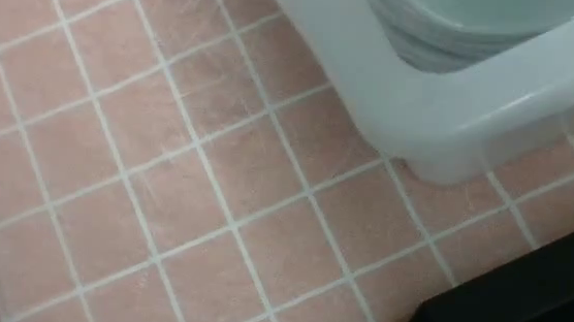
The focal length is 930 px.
What's the distance to the pink tiled cloth @ x=174, y=192 from the camera position? Tell me briefly. Answer None if you can't see it.
Its depth is about 44.7 cm.
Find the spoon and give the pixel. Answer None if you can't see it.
None
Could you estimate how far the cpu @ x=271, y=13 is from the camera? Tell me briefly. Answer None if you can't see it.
None
